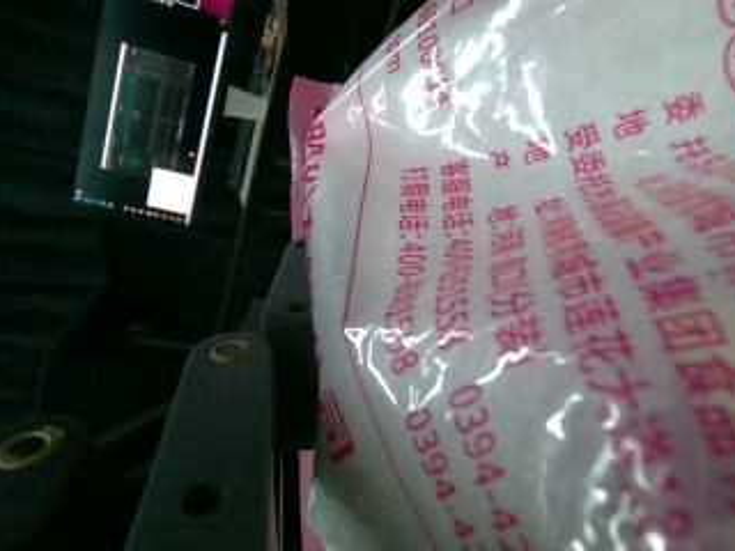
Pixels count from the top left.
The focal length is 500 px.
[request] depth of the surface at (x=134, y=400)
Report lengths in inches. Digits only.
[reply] 56.8
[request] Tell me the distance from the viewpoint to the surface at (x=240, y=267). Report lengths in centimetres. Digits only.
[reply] 119.1
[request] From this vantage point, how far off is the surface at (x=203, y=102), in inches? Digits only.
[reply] 57.7
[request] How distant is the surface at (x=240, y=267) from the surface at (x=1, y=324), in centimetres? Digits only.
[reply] 117.7
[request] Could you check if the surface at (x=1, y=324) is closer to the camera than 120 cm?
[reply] nope
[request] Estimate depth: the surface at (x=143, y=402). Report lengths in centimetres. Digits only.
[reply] 145.2
